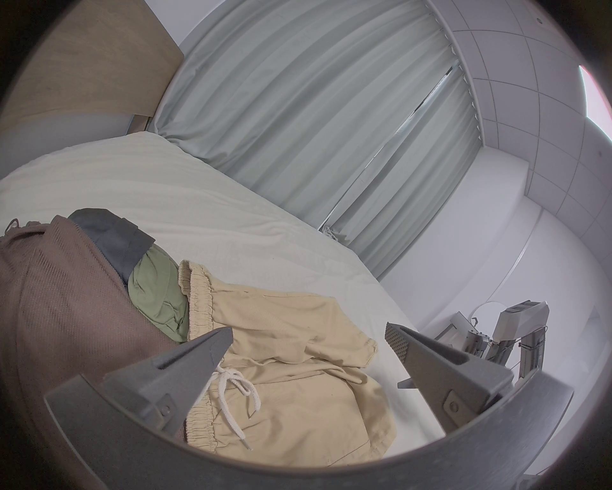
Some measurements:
- Depth to the point at x=350, y=380, please.
- Close to 27.1 cm.
- Is the point at x=223, y=213 or is the point at x=328, y=205 the farther one from the camera?
- The point at x=328, y=205.
- the camera and the point at x=435, y=323 less than 90 cm apart?
- No.
- what depth is the point at x=208, y=202 at
- The depth is 50.6 cm.
